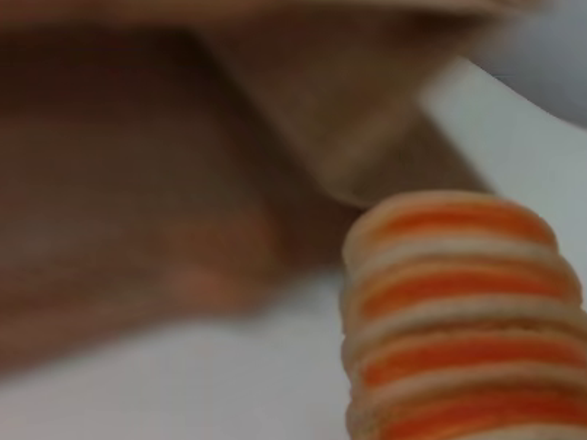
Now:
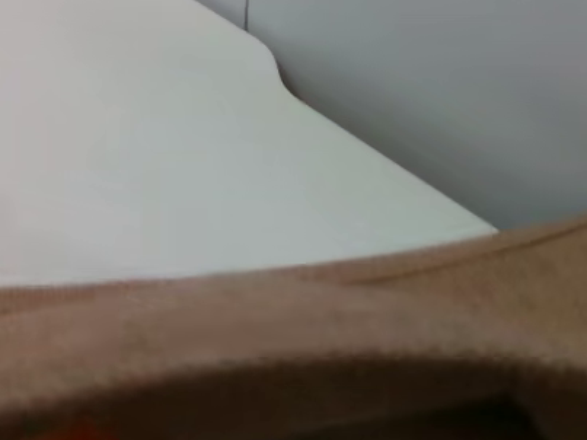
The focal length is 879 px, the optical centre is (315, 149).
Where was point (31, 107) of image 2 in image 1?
out of view
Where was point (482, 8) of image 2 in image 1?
out of view
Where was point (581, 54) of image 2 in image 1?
out of view
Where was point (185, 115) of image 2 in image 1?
out of view
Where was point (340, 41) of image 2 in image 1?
out of view
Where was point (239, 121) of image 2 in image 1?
out of view
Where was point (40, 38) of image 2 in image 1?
out of view
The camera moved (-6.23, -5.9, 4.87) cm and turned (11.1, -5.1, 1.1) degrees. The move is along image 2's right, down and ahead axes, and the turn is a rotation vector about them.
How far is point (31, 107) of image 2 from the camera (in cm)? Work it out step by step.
Match in image 1: out of view, so can't triangulate
Depth by eye ≈ 46.2 cm
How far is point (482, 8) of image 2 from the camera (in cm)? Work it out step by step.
Match in image 1: out of view, so can't triangulate
Depth by eye ≈ 39.4 cm
